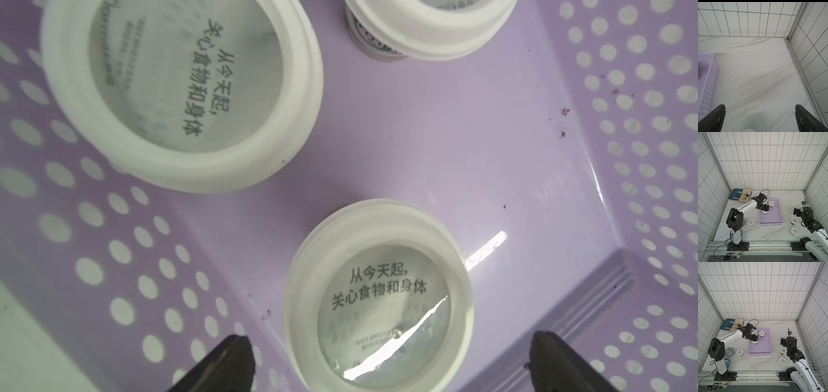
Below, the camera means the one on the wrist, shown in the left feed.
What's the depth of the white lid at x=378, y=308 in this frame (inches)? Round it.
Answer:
approximately 4 in
